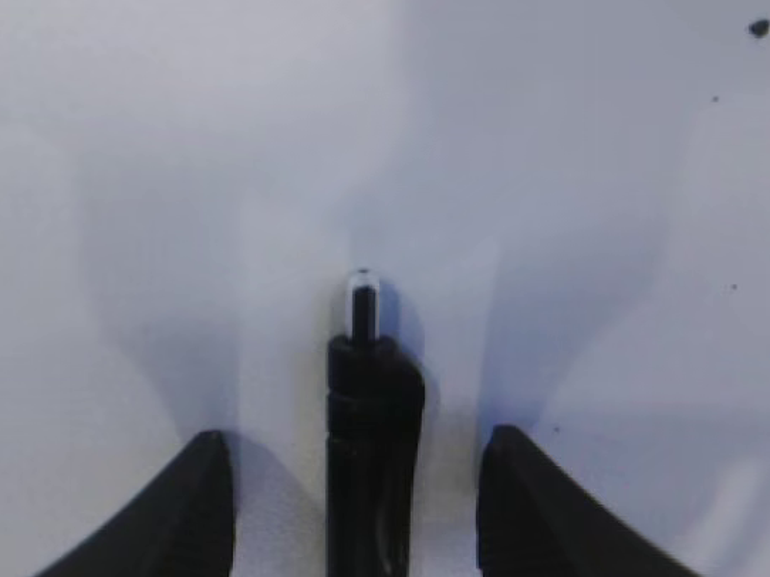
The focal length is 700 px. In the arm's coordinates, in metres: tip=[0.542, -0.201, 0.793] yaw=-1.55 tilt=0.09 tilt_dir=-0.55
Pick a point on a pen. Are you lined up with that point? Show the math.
Pen: pixel (371, 458)
Spot straight below the gripper: (352, 448)
Error right in the image ≈ 0.002 m
Error up in the image ≈ 0.003 m
Image right, in the arm's axes = (cos(yaw), sin(yaw)) = (cos(-1.55), sin(-1.55)) = (0.021, -1.000)
Image up, in the arm's axes = (-sin(yaw), cos(yaw)) = (1.000, 0.021)
Move = error right * image right + error up * image up = 0.002 * (0.021, -1.000) + 0.003 * (1.000, 0.021) = (0.003, -0.002) m
Target = tip + move = (0.542, -0.201) + (0.003, -0.002) = (0.545, -0.203) m
Distance to move = sqrt(0.003^2 + (-0.002)^2) = 0.004 m
Lined up (within 0.02 m)? 0.004 < 0.02, so yes
